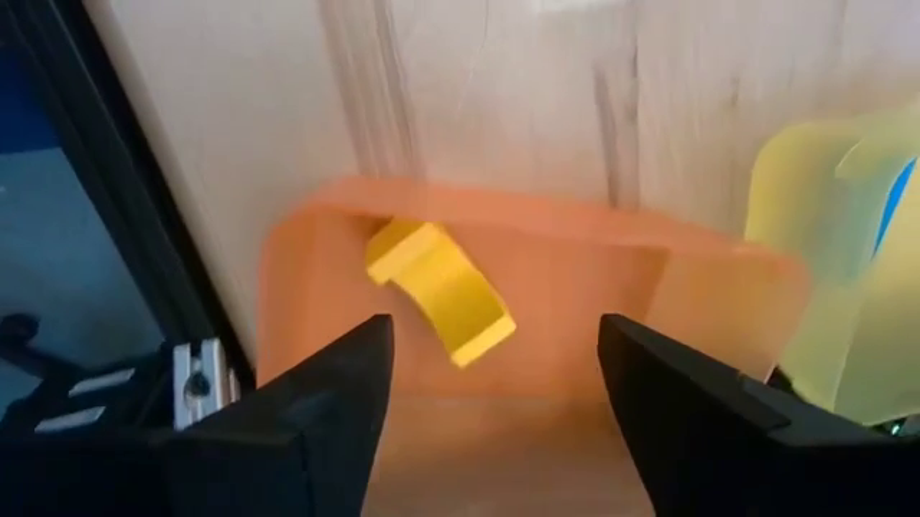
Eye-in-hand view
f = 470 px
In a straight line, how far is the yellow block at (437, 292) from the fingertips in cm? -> ~8.1 cm.
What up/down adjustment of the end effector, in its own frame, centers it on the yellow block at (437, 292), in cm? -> 2.3 cm down.
